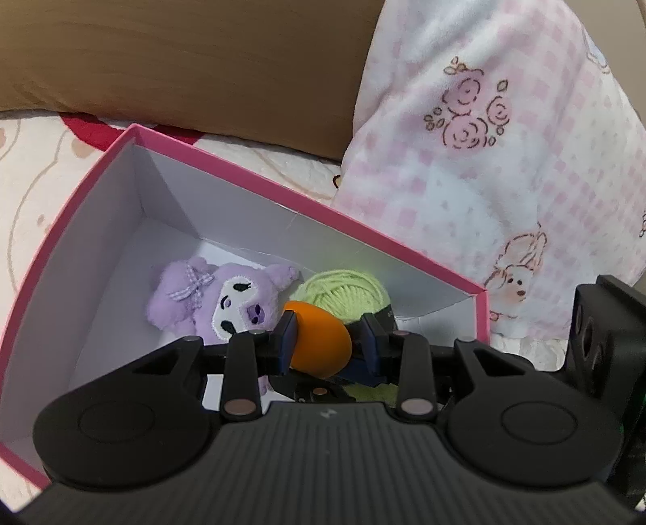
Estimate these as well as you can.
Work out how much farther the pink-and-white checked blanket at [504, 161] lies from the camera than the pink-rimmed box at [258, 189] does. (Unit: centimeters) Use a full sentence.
From the viewpoint, the pink-and-white checked blanket at [504, 161] is farther than the pink-rimmed box at [258, 189] by approximately 4.2 cm.
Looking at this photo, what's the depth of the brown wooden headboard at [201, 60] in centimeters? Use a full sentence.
The brown wooden headboard at [201, 60] has a depth from the camera of 20.2 cm.
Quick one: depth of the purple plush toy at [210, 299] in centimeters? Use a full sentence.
From where the picture was taken, the purple plush toy at [210, 299] is about 19.6 cm away.
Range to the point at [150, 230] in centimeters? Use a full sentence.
From the viewpoint of this photo, the point at [150, 230] is 22.6 cm away.
